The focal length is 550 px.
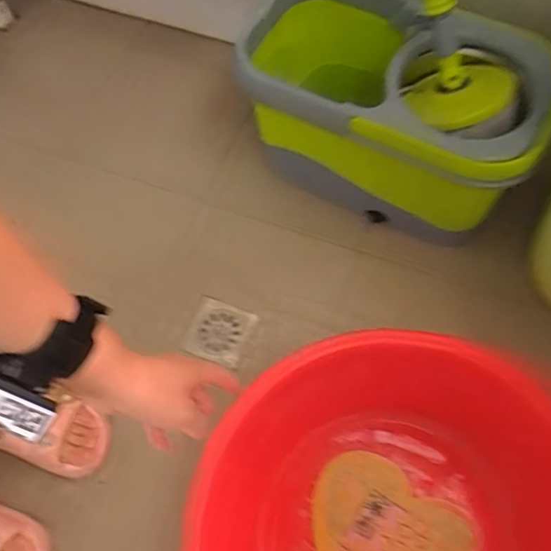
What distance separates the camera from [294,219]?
38.25 inches

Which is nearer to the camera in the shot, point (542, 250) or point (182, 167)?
point (542, 250)

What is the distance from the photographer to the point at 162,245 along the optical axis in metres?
0.942

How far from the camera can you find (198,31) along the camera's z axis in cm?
115.1

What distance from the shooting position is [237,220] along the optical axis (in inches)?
37.71

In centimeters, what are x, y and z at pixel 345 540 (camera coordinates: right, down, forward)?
(9.5, 35.7, 73.1)

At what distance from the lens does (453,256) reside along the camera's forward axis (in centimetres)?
89.9

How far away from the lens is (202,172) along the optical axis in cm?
133.2

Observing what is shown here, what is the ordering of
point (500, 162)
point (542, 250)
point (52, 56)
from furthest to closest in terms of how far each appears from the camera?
point (52, 56) > point (542, 250) > point (500, 162)

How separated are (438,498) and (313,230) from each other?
466 millimetres

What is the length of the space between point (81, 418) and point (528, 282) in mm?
701

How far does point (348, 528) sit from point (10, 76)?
121.7 centimetres

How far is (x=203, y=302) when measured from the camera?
90.2 cm

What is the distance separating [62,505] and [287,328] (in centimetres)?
40.7

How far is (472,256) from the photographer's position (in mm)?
881

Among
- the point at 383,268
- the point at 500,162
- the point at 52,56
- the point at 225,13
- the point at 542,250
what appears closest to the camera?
the point at 500,162

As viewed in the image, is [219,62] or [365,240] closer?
[365,240]

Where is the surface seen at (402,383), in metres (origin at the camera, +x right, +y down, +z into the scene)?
(0.180, 0.152, 0.769)

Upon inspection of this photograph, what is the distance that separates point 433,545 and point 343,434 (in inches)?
7.25

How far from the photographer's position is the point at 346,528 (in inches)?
29.02

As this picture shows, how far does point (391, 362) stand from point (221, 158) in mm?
726

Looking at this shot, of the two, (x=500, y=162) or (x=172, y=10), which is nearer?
(x=500, y=162)

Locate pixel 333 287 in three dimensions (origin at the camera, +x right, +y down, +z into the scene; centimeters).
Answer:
(9.6, 1.9, 90.5)
